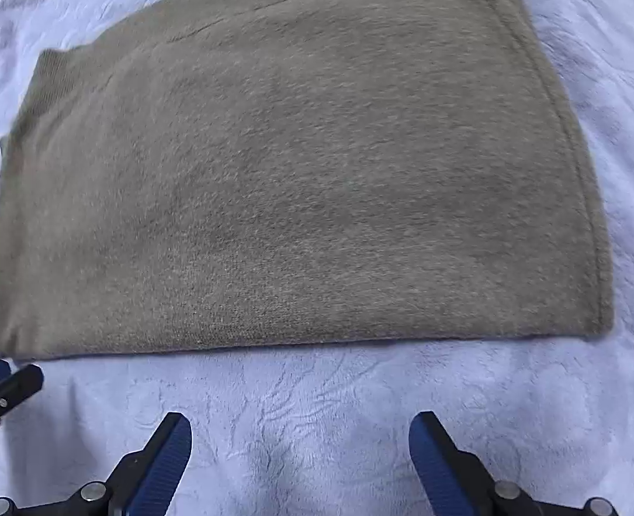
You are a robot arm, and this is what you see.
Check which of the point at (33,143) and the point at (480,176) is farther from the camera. The point at (33,143)
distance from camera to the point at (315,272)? About 161 mm
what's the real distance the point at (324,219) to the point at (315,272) About 25 mm
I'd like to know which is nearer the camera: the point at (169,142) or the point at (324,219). The point at (324,219)
